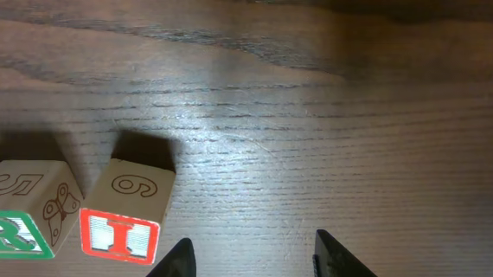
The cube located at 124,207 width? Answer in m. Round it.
A gripper closing on the cube located at 124,207 needs an opening of about 0.03 m.
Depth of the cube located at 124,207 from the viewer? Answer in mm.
Measured from the camera, the cube located at 124,207 is 107 mm away.
